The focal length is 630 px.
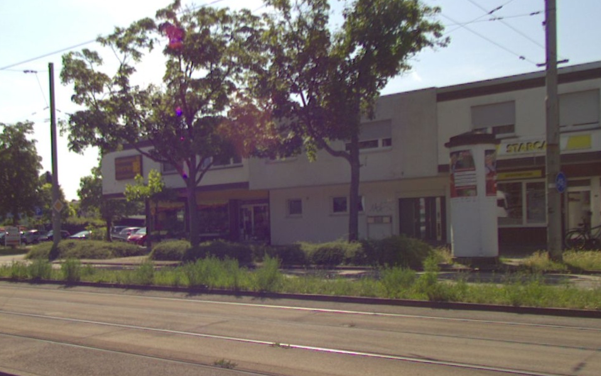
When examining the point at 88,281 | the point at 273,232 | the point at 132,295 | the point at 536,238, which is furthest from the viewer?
the point at 273,232

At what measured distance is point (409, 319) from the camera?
9.86 metres

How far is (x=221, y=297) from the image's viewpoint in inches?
513

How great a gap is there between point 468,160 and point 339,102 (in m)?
4.71

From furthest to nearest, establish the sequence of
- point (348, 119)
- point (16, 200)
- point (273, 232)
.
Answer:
point (16, 200) > point (273, 232) > point (348, 119)

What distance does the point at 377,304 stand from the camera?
11.3 m

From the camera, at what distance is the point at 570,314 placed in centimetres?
988

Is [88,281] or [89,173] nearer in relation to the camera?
[88,281]

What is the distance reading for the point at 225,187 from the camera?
115 feet

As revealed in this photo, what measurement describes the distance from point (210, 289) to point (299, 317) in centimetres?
363

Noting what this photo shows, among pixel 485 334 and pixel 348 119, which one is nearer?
pixel 485 334

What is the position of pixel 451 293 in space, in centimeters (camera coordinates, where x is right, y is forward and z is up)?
(246, 1101, -174)

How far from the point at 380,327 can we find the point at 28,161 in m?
41.7

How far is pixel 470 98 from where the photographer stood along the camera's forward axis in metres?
28.5

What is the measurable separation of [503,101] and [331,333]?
21.4 meters

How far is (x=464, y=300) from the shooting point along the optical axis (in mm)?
10834

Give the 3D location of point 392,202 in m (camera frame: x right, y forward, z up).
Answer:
(4.38, 32.05, -0.71)

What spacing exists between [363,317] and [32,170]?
4136 centimetres

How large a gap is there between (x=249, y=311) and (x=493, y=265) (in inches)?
488

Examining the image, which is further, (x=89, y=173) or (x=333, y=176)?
(x=89, y=173)

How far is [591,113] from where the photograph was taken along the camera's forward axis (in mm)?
26367

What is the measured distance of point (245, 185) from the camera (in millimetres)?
34389

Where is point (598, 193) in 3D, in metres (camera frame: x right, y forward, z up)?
(12.05, 28.65, -0.33)
